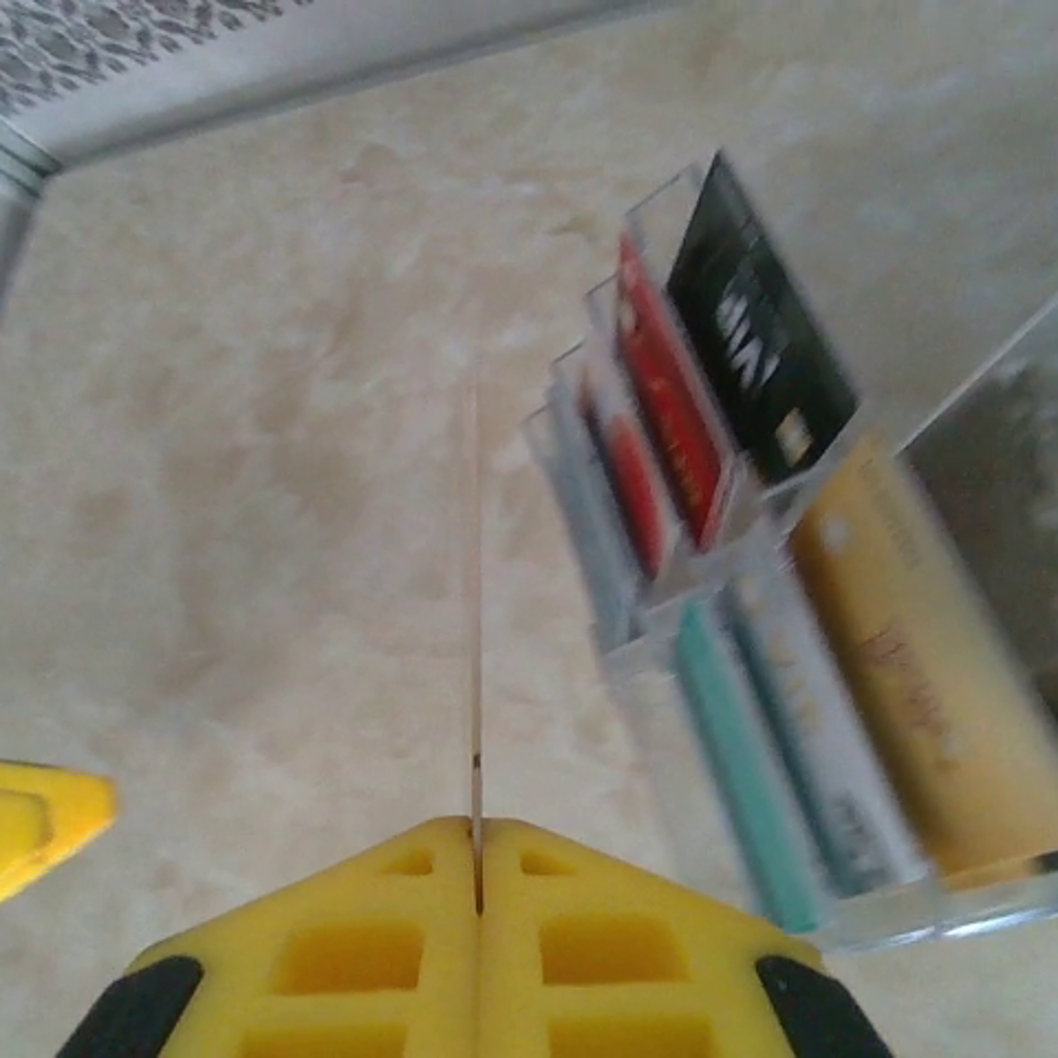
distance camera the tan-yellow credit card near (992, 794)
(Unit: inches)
~6.3 inches
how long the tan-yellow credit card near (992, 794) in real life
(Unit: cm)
~8.3 centimeters
